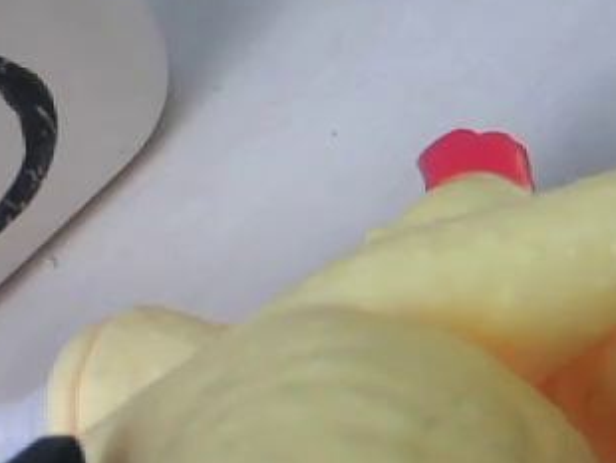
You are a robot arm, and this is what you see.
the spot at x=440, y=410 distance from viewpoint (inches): 3.8
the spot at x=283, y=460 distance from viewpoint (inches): 3.7
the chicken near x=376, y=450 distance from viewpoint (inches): 3.6
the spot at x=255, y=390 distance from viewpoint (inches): 4.0
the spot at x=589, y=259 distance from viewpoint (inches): 4.5
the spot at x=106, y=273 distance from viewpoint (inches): 11.6
